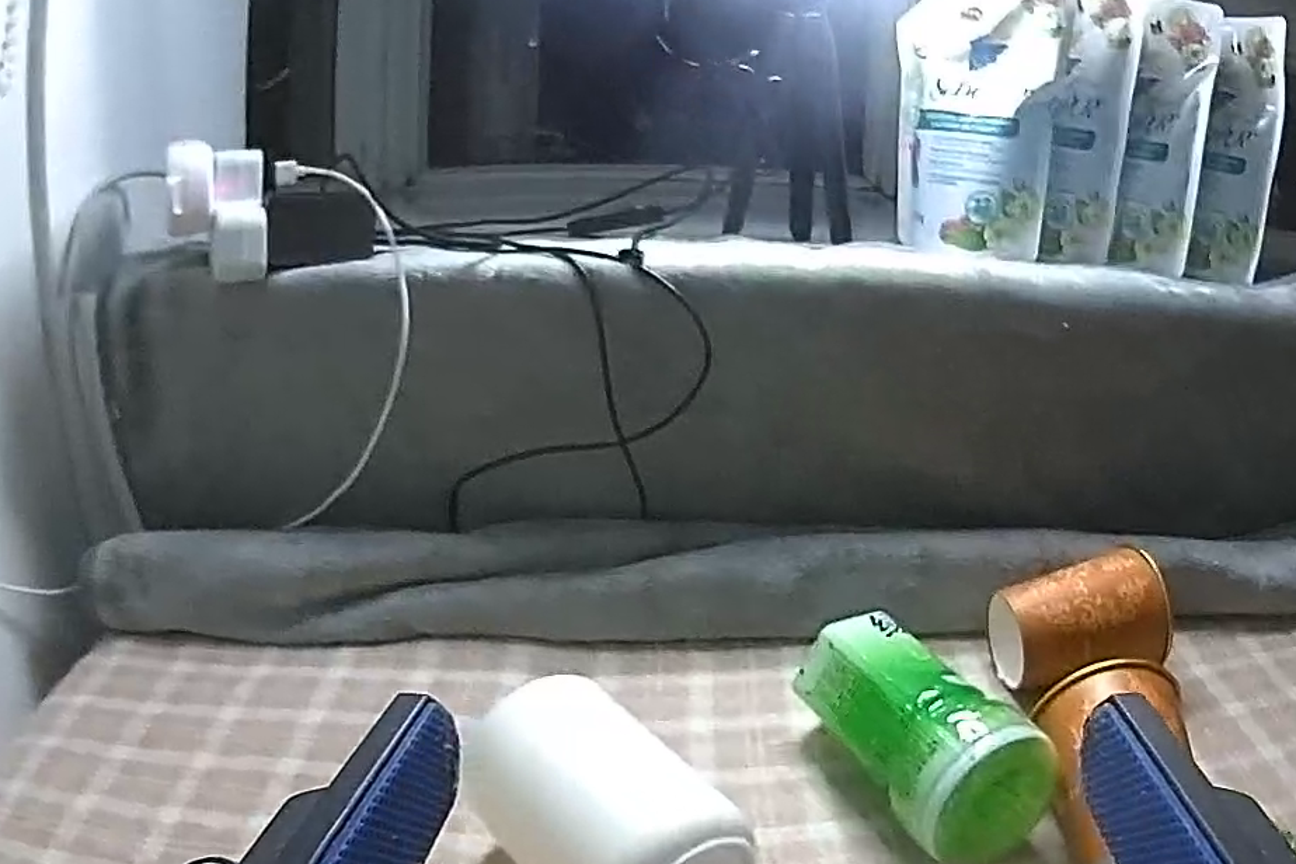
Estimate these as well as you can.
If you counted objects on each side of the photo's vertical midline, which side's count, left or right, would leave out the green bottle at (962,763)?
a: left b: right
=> a
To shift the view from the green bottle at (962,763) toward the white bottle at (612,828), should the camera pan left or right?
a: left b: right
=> a
